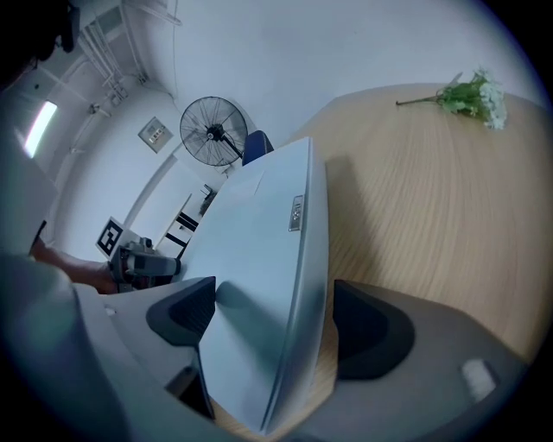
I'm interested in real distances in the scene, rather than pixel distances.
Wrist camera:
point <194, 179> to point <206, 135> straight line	1.64 m
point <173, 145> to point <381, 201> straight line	3.33 m
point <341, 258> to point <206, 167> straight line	3.23 m
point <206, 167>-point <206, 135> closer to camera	point <206, 135>
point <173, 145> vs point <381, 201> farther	point <173, 145>
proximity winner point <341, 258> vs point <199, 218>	point <341, 258>
